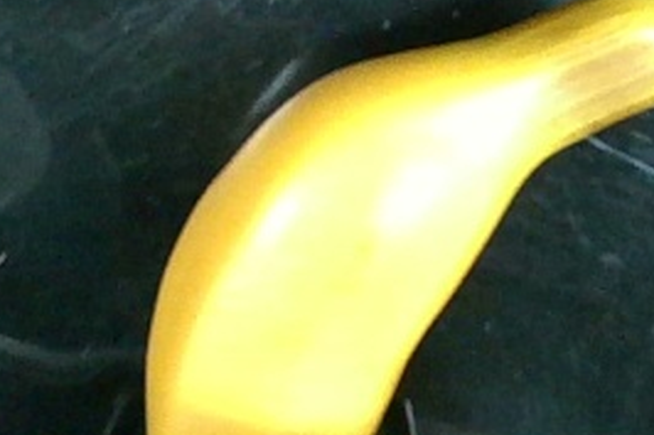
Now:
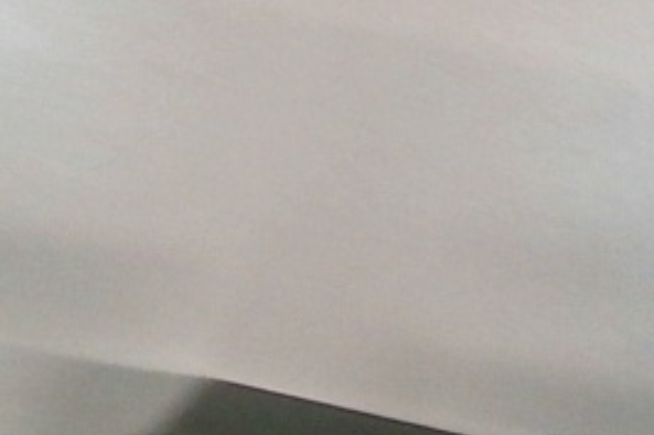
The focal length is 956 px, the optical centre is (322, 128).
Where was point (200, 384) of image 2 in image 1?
out of view
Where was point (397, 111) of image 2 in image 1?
out of view
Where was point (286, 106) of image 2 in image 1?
out of view
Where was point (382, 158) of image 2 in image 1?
out of view
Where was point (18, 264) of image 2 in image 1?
out of view
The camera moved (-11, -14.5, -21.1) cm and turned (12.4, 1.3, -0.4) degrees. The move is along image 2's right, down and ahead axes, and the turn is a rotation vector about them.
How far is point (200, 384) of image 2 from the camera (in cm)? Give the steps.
Same point in image 1: out of view, so can't triangulate
Depth by eye ≈ 38.2 cm
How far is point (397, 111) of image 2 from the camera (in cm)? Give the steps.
Same point in image 1: out of view, so can't triangulate
Depth by eye ≈ 37.9 cm
